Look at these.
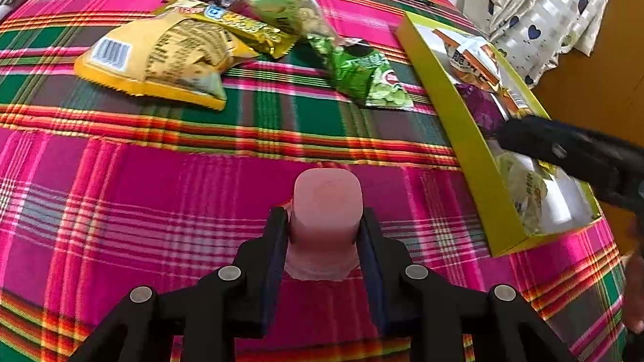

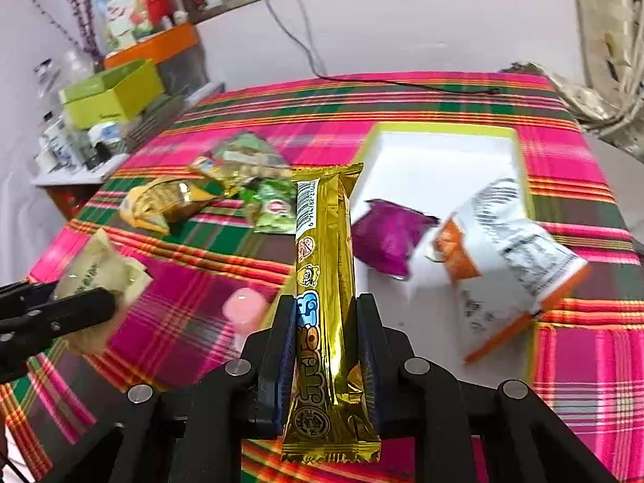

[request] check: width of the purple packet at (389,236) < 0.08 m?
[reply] Yes.
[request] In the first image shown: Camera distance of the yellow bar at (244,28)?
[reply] It's about 0.226 m away.
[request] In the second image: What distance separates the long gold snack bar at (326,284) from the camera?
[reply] Roughly 0.113 m.
